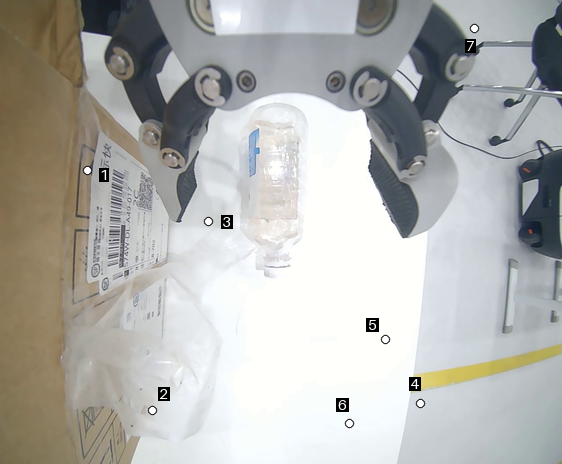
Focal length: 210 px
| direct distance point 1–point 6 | 40cm |
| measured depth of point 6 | 28cm |
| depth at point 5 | 30cm |
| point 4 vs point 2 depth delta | 82cm |
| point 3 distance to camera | 24cm |
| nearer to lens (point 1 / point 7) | Point 1 |
